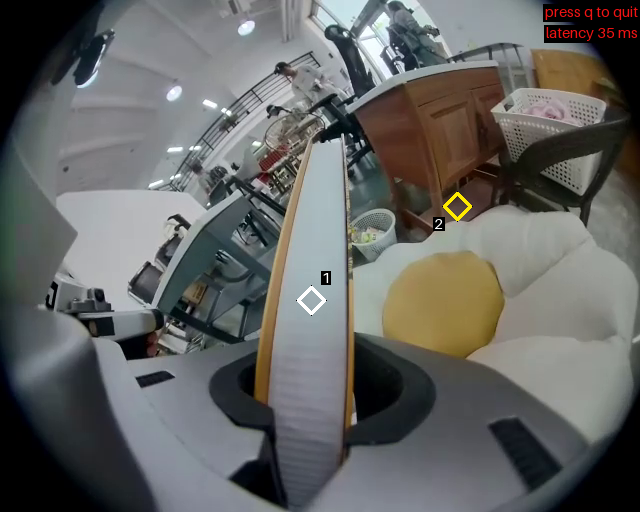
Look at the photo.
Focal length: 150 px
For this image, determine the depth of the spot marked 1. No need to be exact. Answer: 7 cm
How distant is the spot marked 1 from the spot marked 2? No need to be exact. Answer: 100 cm
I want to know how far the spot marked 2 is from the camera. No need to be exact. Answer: 65 cm
